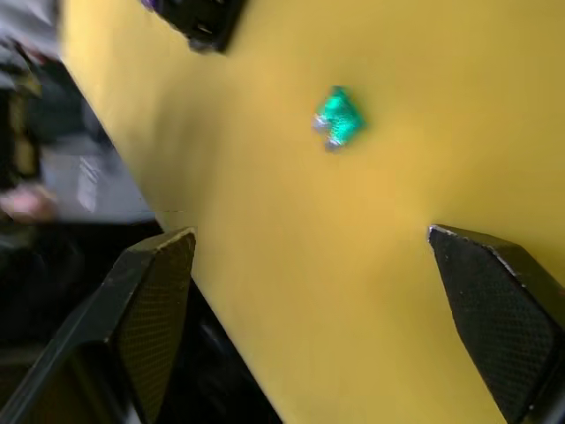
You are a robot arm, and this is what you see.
Which of the green fuse @ column 337, row 119 and the point at column 532, row 368 is at the front, depth-wise?

The point at column 532, row 368.

Is it the point at column 203, row 55 or the point at column 352, row 276 that's farther from the camera?

The point at column 203, row 55.

Distance of the green fuse @ column 337, row 119 relative to the point at column 203, row 55, in centimetres? Roughly is fine.

12cm.

Compute the depth of the point at column 251, row 367 in camera coordinates. I need it in centimetres. Roughly is fine.

18cm.

the depth at the point at column 344, row 240, in centimetres? Roughly is fine.

13cm.

